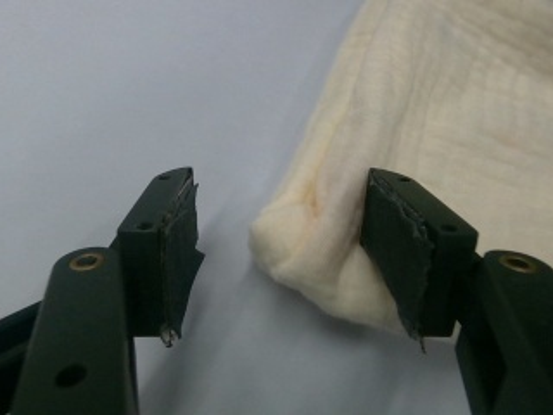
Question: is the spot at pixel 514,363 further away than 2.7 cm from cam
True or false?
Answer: true

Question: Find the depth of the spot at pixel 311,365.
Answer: 4.2 in

